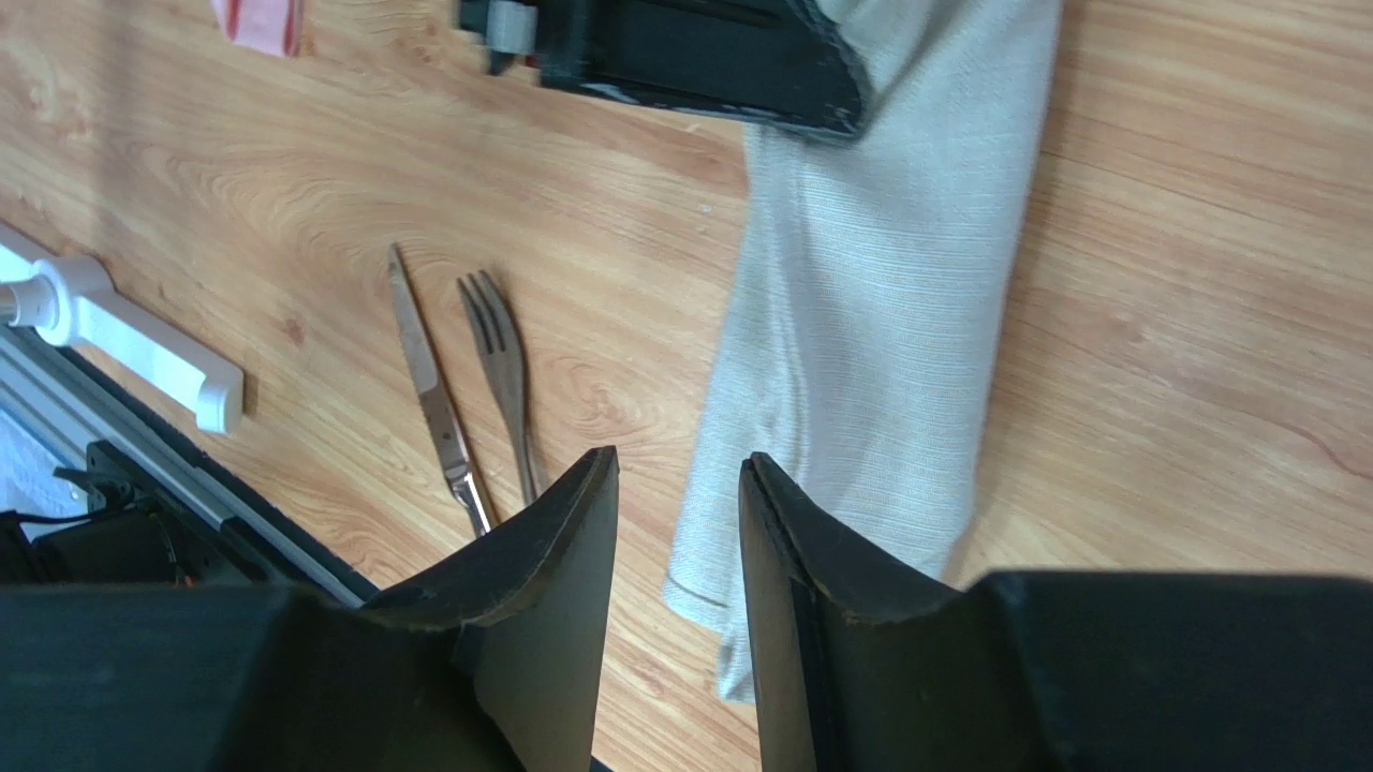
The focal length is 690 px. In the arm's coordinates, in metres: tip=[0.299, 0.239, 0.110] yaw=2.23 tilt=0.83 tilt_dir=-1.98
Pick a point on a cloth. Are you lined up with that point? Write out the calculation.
Cloth: pixel (851, 379)
Spot straight below the gripper: (803, 393)
Error right in the picture ≈ 0.014 m
Error up in the picture ≈ 0.005 m
Picture right, in the arm's axes = (cos(yaw), sin(yaw)) = (cos(2.23), sin(2.23)) = (-0.612, 0.790)
Picture up, in the arm's axes = (-sin(yaw), cos(yaw)) = (-0.790, -0.612)
Move = error right × picture right + error up × picture up = 0.014 × (-0.612, 0.790) + 0.005 × (-0.790, -0.612) = (-0.013, 0.008) m
Target = tip + move = (0.299, 0.239) + (-0.013, 0.008) = (0.286, 0.247) m
Distance to move = √((-0.013)² + 0.008²) = 0.015 m
Lined up (within 0.02 m)? 0.015 < 0.02, so yes
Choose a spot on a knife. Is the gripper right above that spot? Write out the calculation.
Knife: pixel (445, 432)
Spot straight below the gripper: (803, 393)
Error right in the picture ≈ -0.174 m
Error up in the picture ≈ -0.035 m
Picture right, in the arm's axes = (cos(yaw), sin(yaw)) = (cos(2.23), sin(2.23)) = (-0.612, 0.790)
Picture up, in the arm's axes = (-sin(yaw), cos(yaw)) = (-0.790, -0.612)
Move = error right × picture right + error up × picture up = -0.174 × (-0.612, 0.790) + (-0.035) × (-0.790, -0.612) = (0.134, -0.116) m
Target = tip + move = (0.299, 0.239) + (0.134, -0.116) = (0.433, 0.123) m
Distance to move = √(0.134² + (-0.116)²) = 0.177 m
Lined up (within 0.02 m)? 0.177 ≥ 0.02, so no
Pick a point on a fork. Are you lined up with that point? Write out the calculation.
Fork: pixel (488, 314)
Spot straight below the gripper: (803, 393)
Error right in the picture ≈ -0.139 m
Error up in the picture ≈ 0.021 m
Picture right, in the arm's axes = (cos(yaw), sin(yaw)) = (cos(2.23), sin(2.23)) = (-0.612, 0.790)
Picture up, in the arm's axes = (-sin(yaw), cos(yaw)) = (-0.790, -0.612)
Move = error right × picture right + error up × picture up = -0.139 × (-0.612, 0.790) + 0.021 × (-0.790, -0.612) = (0.068, -0.123) m
Target = tip + move = (0.299, 0.239) + (0.068, -0.123) = (0.367, 0.116) m
Distance to move = √(0.068² + (-0.123)²) = 0.141 m
Lined up (within 0.02 m)? 0.141 ≥ 0.02, so no
